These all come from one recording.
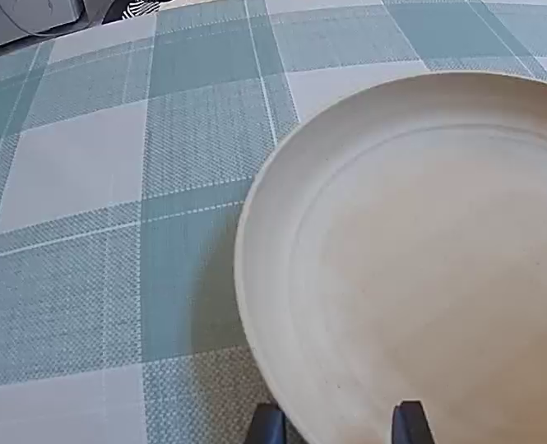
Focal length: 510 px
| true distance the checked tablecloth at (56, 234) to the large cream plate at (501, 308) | 179 mm |
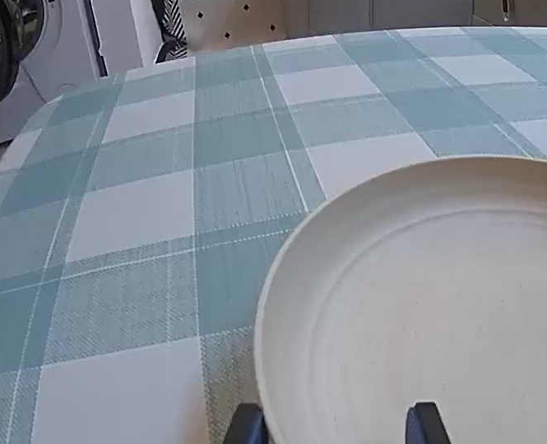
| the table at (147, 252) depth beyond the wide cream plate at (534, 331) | 96 mm |
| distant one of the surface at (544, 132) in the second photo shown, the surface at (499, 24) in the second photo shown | The surface at (499, 24) in the second photo shown |
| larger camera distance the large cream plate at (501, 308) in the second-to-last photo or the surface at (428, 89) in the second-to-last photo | The surface at (428, 89) in the second-to-last photo |
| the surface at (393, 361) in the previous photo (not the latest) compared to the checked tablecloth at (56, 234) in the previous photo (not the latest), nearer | The surface at (393, 361) in the previous photo (not the latest) |
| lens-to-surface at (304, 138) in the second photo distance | 343 mm |
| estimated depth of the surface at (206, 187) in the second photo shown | 306 mm |
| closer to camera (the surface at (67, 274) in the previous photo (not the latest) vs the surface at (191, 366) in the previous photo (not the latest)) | The surface at (191, 366) in the previous photo (not the latest) |
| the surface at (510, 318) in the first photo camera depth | 156 mm |
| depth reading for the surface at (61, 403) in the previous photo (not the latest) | 154 mm |
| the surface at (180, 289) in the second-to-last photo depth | 180 mm |
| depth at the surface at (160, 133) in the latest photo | 382 mm |
